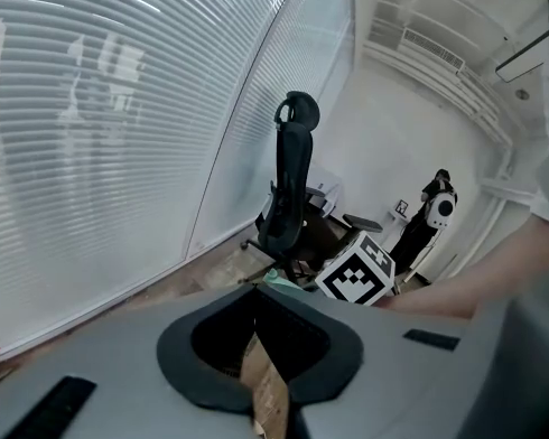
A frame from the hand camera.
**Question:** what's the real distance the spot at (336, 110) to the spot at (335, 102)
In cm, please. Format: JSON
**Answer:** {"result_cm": 12.1}

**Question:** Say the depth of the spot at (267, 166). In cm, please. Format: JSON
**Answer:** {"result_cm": 123.6}

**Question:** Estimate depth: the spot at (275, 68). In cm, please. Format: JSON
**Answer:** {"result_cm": 61.9}

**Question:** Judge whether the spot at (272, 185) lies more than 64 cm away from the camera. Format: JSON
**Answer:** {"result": true}

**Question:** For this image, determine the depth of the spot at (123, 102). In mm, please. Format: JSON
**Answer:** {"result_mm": 245}

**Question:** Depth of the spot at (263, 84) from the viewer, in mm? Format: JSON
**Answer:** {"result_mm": 634}

